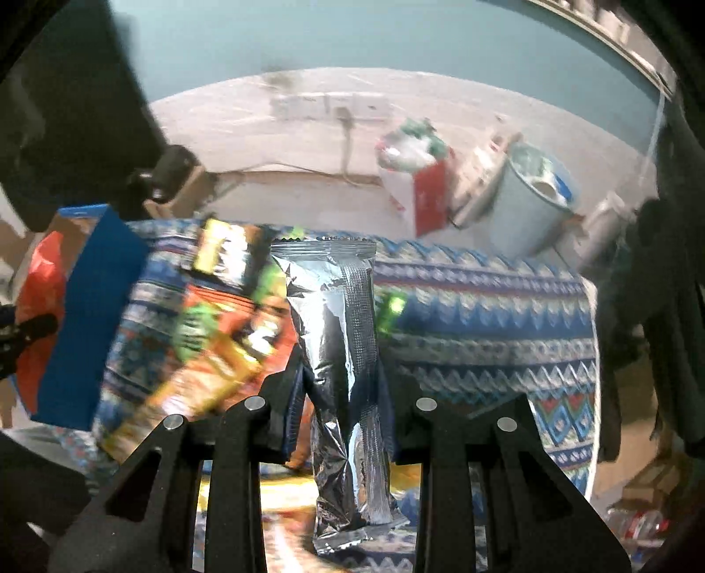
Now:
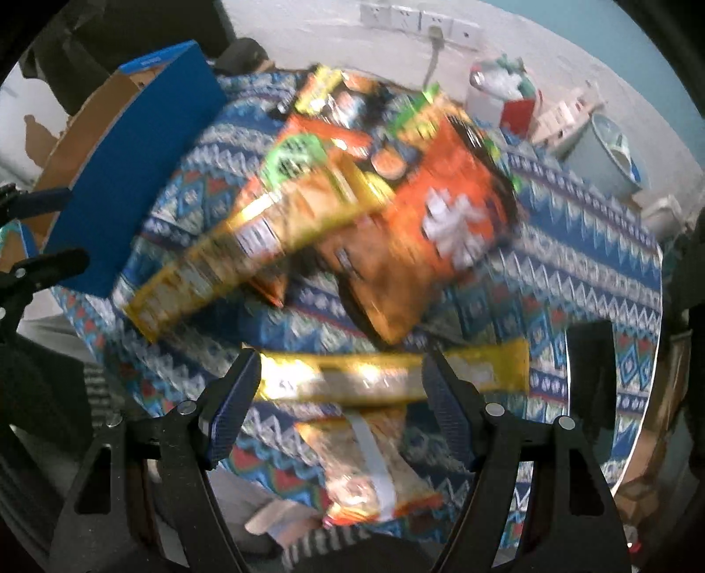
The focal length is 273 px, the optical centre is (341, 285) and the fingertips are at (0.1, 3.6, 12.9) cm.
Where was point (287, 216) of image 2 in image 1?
[191, 392]
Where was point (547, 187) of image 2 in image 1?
[435, 287]
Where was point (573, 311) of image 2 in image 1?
[480, 399]
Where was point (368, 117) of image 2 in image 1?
[255, 267]
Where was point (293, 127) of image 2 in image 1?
[191, 295]
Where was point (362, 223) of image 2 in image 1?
[243, 390]
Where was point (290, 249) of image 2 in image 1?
[201, 412]
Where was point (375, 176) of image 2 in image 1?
[247, 349]
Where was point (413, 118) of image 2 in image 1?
[277, 282]
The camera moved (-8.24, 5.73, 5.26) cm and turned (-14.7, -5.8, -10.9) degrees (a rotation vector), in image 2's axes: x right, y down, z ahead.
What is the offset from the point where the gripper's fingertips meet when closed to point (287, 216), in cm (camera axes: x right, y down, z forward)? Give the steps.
Same point in image 1: (191, 392)
Lens distortion: too large to triangulate
Depth by eye: about 16.5 cm
Right of the camera: about -3.4 cm
Down from the camera: about -4.3 cm
From the fingertips = (right, down, depth) - fingertips = (-3.4, -4.3, 16.5) - (0.1, 3.6, 12.9) = (-3.5, -7.9, 3.6) cm
Between the fingers? no
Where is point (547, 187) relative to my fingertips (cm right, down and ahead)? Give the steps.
Same point in image 1: (435, 287)
Lens distortion: too large to triangulate
Depth by eye: about 21.0 cm
Right of the camera: about 21.6 cm
Down from the camera: about -10.2 cm
From the fingertips = (right, down, depth) - fingertips = (21.6, -10.2, 21.0) - (0.1, 3.6, 12.9) = (21.5, -13.8, 8.1) cm
Between the fingers? no
